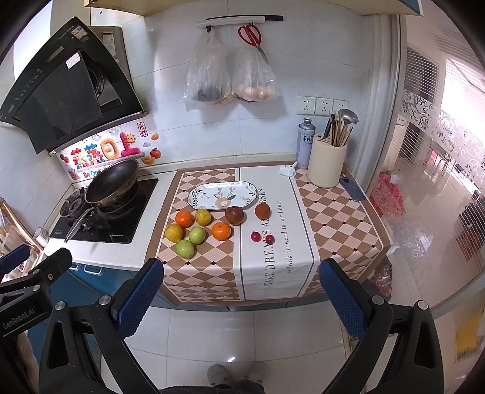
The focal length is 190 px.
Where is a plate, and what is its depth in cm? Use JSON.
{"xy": [221, 195], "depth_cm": 75.6}
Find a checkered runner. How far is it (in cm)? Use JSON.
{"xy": [344, 232], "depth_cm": 58.5}
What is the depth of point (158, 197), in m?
0.791
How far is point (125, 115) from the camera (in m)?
0.619
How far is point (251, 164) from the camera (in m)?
0.914
